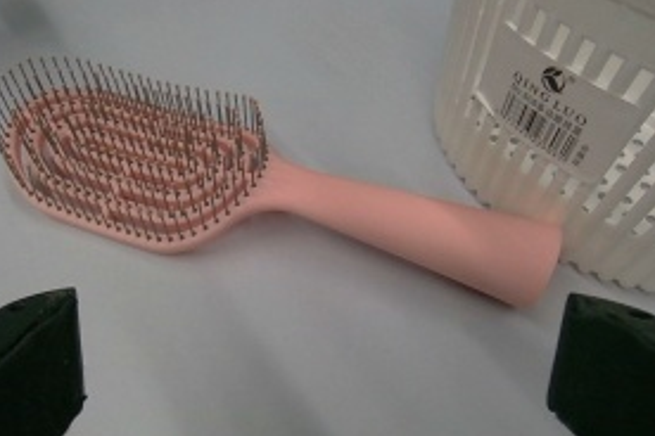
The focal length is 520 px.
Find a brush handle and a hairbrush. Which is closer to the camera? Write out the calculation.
Brush handle: pixel (492, 249), depth ≈ 17.0 cm
Hairbrush: pixel (143, 159), depth ≈ 21.6 cm
Compare the depths: 17.0 < 21.6
Closer: brush handle
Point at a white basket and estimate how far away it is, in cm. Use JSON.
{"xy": [601, 98], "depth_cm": 13.8}
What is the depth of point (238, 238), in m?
0.207
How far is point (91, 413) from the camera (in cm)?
17.4
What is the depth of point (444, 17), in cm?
26.9
